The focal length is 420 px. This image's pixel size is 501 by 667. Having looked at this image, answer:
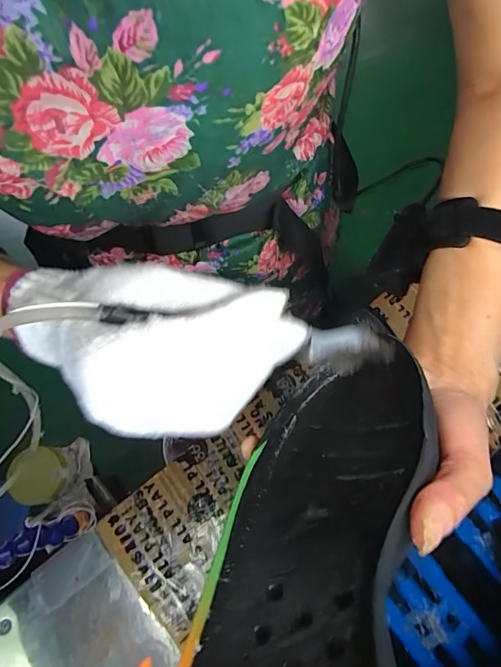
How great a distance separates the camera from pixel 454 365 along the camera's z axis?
24.8 centimetres

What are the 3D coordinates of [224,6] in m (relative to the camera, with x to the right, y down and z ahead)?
(-0.009, -0.117, 0.146)

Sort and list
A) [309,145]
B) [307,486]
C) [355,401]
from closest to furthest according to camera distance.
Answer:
[307,486] < [355,401] < [309,145]

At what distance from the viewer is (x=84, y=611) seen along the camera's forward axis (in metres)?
0.50

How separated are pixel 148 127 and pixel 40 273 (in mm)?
109

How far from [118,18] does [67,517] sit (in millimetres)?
512

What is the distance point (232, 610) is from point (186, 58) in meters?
0.22

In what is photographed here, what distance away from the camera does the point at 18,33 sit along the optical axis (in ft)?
0.46

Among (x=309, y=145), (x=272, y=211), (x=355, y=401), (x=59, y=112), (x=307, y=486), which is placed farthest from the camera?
(x=272, y=211)

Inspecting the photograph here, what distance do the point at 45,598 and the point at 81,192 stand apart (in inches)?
20.19

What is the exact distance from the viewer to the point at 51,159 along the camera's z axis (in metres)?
0.18

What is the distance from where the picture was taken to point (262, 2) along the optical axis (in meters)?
0.15

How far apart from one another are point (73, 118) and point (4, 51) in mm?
31

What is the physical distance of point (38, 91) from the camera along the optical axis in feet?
0.52

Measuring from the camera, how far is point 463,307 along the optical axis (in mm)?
257

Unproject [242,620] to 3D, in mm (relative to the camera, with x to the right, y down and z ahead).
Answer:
(-3, 112, 167)

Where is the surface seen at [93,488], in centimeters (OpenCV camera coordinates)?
(-22.2, 21.8, 60.4)

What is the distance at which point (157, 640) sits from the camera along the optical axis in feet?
1.60

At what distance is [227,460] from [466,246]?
0.39m

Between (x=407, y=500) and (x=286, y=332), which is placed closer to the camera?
(x=407, y=500)

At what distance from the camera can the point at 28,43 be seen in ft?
0.47

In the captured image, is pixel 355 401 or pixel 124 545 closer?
pixel 355 401

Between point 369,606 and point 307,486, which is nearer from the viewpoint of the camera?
point 369,606
